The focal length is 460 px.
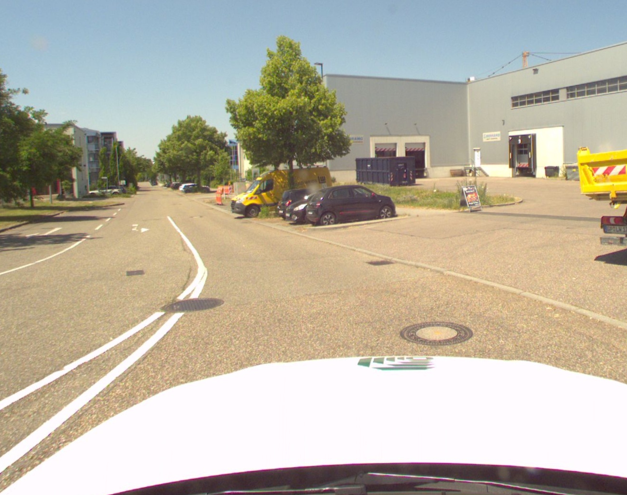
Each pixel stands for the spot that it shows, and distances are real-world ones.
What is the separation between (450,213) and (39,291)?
13790 millimetres

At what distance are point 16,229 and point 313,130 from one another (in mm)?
14374

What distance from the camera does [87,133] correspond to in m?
85.4

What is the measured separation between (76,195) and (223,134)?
20724 millimetres

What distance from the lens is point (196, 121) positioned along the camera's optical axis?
7162 cm

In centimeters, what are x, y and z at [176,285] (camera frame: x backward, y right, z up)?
(-849, -220, -58)

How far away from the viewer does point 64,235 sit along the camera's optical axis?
20.5m

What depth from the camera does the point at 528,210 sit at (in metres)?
16.7

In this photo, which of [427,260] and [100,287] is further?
[427,260]

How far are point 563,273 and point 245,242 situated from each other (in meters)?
9.78

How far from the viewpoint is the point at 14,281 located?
375 inches

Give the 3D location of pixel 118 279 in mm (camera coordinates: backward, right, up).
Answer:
(-9251, -3398, -500)

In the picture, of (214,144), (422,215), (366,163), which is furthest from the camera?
(214,144)

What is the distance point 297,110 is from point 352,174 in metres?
27.1

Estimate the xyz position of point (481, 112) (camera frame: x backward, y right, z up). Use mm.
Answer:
(-50364, 19697, 15408)

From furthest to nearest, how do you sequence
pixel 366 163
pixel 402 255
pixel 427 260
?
1. pixel 366 163
2. pixel 402 255
3. pixel 427 260

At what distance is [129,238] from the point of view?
710 inches

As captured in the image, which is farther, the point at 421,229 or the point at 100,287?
the point at 421,229

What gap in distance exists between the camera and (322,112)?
76.6ft

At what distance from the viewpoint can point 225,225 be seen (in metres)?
22.5

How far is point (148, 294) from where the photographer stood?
7788mm

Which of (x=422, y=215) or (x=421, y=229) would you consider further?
(x=422, y=215)

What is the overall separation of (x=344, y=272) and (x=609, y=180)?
4.76 meters
